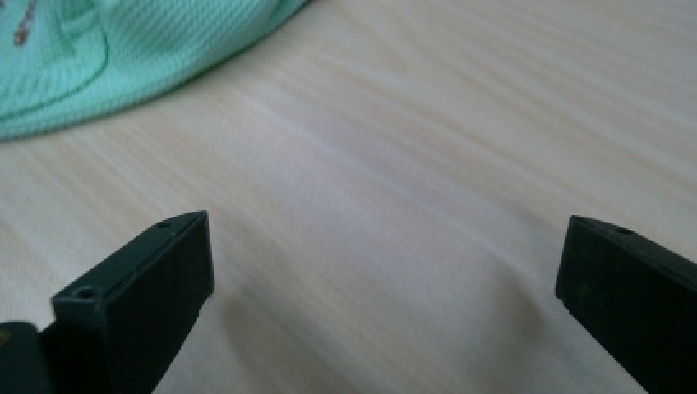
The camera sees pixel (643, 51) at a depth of 14.9 centimeters.
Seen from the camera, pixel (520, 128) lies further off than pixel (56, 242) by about 2.1 centimeters.
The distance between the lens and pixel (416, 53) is 14.6 centimeters.
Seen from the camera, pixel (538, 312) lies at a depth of 10.3 centimeters.
